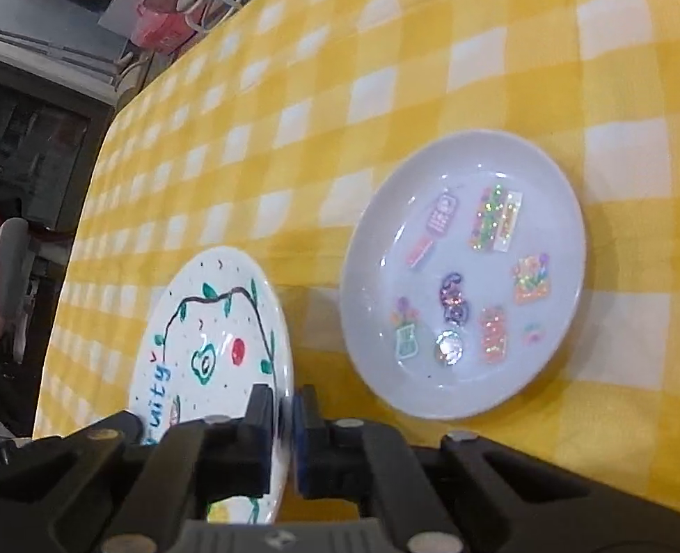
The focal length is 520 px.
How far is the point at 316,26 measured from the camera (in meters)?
0.308

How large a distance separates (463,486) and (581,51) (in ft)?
0.524

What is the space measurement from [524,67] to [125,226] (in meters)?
0.405

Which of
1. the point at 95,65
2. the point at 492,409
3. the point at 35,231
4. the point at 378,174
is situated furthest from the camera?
the point at 95,65

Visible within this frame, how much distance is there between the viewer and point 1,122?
2401mm

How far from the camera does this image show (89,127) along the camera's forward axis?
8.233 feet

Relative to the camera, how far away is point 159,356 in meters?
0.220

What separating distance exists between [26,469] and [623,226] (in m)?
0.162

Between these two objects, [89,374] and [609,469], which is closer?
[609,469]

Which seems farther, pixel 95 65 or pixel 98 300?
pixel 95 65

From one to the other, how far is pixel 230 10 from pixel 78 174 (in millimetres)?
1605

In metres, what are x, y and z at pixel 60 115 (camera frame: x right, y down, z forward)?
(-1.579, -0.930, 2.573)

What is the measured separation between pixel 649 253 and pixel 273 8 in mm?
339

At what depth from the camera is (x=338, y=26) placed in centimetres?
28.9

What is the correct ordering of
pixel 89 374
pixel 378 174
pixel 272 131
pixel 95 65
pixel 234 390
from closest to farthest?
pixel 234 390 → pixel 378 174 → pixel 272 131 → pixel 89 374 → pixel 95 65

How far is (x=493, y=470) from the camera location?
8.1 cm

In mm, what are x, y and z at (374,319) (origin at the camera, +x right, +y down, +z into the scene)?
(13, 16, 201)

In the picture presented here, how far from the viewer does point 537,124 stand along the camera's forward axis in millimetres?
174

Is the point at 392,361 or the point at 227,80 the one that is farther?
the point at 227,80

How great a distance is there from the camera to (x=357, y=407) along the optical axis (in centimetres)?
20.2

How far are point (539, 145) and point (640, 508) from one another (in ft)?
0.452

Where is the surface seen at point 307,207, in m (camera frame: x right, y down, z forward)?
(-0.016, -0.035, 0.263)

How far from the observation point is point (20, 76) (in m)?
2.163
